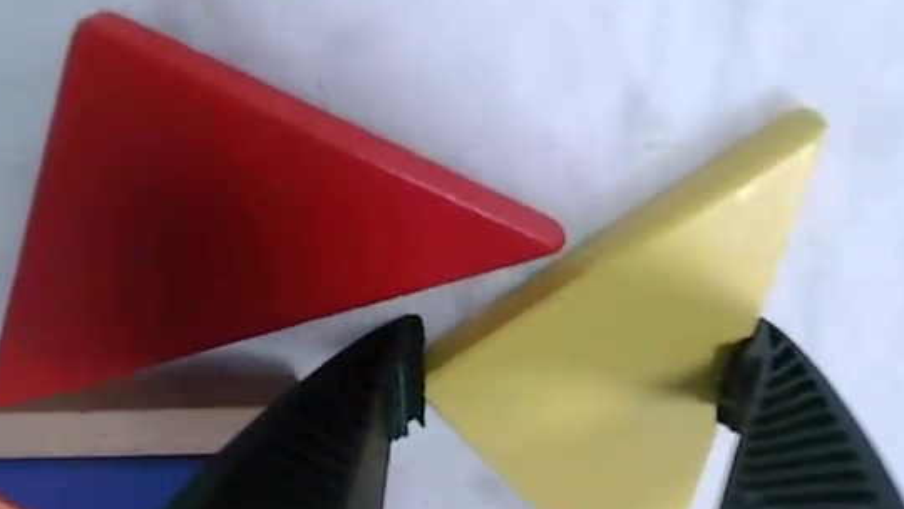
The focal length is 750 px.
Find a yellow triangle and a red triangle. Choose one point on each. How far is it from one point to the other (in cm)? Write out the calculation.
Yellow triangle: pixel (576, 387), depth ≈ 12.1 cm
Red triangle: pixel (211, 211), depth ≈ 10.6 cm
Gap across the image ≈ 5.9 cm
Depth gap = 12.1 − 10.6 = 1.5 cm
Distance = √(gap across the image² + depth gap²) = √(5.9² + 1.5²) = 6.1 cm
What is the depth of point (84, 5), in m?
0.102
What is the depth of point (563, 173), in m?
0.111
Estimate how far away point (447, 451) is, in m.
0.137
